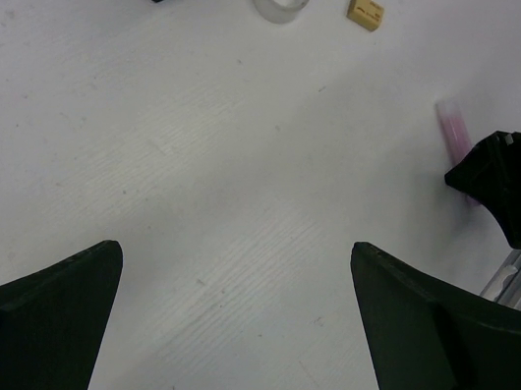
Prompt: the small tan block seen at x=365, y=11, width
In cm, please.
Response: 3.5

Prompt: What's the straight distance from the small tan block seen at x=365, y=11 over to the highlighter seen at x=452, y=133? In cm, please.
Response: 15.6

